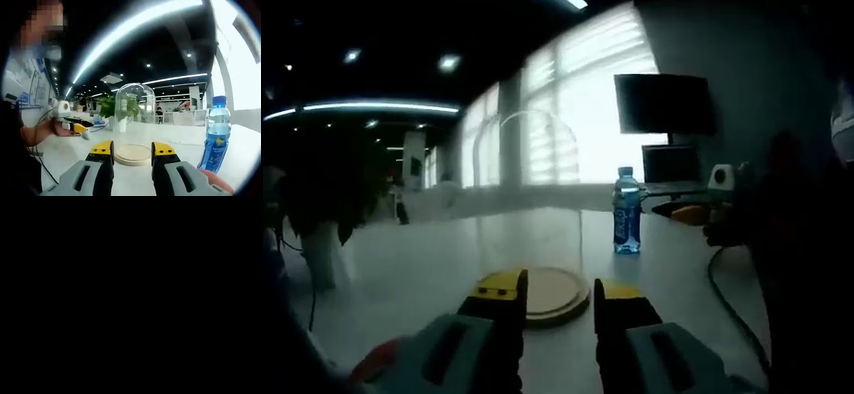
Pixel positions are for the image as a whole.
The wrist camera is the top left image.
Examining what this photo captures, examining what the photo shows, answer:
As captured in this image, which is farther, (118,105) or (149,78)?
(149,78)

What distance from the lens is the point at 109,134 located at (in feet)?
1.878

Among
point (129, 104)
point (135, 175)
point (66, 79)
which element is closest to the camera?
point (135, 175)

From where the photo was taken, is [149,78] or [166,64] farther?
[149,78]

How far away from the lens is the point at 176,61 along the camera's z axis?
2.689 metres

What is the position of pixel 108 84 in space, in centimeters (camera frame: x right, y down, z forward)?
(-151.0, -95.4, 494.8)

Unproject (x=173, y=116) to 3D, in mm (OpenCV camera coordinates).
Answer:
(645, 262, 1286)

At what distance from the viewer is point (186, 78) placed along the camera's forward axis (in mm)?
3686

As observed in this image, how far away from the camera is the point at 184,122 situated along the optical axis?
1.226 metres

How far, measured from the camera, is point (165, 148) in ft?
0.277

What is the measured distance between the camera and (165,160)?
0.062 m

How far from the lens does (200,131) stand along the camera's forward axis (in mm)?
541

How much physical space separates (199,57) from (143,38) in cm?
204.5

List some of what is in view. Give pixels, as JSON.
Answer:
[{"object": "blue Mizone bottle", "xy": [216, 137]}, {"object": "clear glass dome cover", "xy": [134, 110]}]

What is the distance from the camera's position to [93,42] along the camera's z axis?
196.7 centimetres

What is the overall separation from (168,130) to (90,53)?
10.227 feet

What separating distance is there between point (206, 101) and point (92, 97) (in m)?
7.059

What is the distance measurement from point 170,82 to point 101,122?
4376 mm
